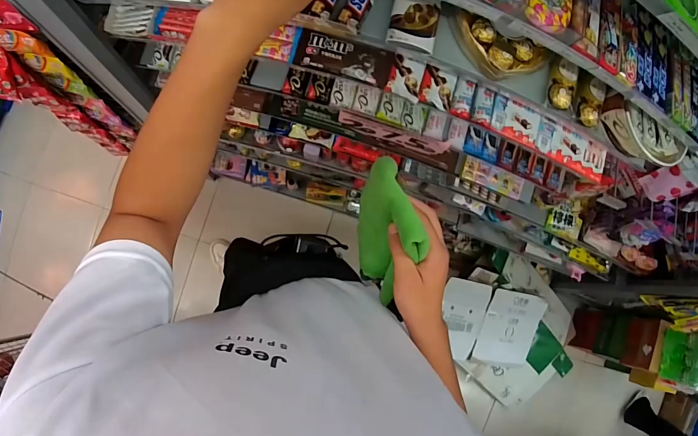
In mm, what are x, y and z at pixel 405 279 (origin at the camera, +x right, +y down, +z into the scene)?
(60, 64, 405)

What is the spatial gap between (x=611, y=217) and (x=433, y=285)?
31.22 inches

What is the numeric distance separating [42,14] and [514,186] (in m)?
0.95

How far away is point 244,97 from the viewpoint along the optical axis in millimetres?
747

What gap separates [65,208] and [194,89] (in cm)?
165.9

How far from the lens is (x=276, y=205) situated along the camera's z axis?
5.059 feet

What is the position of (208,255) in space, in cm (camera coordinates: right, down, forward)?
(-56.5, 14.9, 148.6)

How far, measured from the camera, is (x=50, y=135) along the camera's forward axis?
57.58 inches

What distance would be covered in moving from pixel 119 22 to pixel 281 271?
0.51 metres

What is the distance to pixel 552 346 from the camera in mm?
1460

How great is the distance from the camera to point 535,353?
1.43 m

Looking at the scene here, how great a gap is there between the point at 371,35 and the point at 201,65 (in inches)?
9.65

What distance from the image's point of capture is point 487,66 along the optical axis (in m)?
0.44

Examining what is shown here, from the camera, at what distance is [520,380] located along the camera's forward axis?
144.6 cm

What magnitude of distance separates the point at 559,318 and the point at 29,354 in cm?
176.9

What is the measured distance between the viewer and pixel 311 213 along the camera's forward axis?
1528 mm

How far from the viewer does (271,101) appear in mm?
783

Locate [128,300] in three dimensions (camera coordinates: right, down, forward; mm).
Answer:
(-165, 61, 252)
